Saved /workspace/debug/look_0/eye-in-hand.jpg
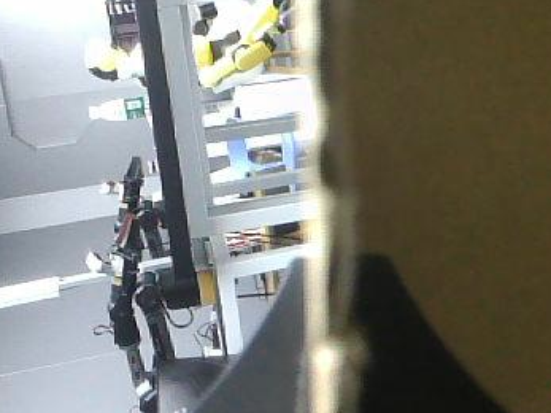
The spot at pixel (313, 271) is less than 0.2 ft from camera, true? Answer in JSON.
{"estimate": false}
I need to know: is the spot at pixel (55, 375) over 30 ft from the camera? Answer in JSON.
{"estimate": false}
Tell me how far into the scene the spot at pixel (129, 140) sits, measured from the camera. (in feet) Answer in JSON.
{"estimate_ft": 15.8}
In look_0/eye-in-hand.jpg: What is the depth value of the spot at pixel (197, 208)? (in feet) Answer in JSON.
{"estimate_ft": 6.1}
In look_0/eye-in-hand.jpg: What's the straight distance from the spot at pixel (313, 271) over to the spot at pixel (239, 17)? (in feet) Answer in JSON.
{"estimate_ft": 10.1}
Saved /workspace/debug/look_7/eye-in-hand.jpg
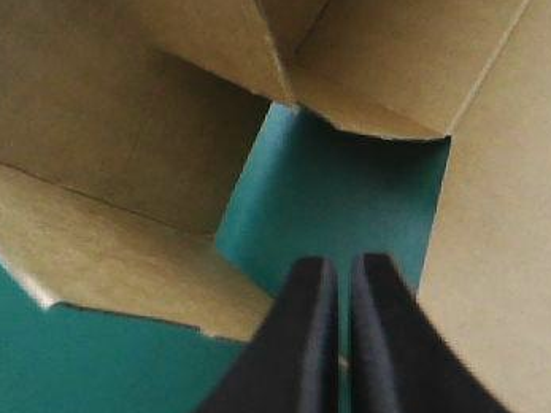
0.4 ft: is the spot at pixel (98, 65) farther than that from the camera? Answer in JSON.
{"estimate": true}
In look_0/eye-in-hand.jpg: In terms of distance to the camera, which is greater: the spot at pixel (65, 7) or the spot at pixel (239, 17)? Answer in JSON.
{"estimate": "spot at pixel (65, 7)"}
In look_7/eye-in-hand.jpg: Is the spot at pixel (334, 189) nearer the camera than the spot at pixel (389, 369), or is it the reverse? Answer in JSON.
{"estimate": "spot at pixel (389, 369)"}
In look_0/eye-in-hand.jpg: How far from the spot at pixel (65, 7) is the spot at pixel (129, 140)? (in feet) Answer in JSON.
{"estimate_ft": 2.8}
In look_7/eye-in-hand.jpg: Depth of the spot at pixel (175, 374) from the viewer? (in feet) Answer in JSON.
{"estimate_ft": 1.4}
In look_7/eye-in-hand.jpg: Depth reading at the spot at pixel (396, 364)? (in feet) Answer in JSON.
{"estimate_ft": 0.3}
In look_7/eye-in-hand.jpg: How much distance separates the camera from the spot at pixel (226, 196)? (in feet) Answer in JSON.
{"estimate_ft": 1.3}
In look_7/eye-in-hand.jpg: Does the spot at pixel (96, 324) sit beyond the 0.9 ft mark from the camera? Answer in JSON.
{"estimate": true}
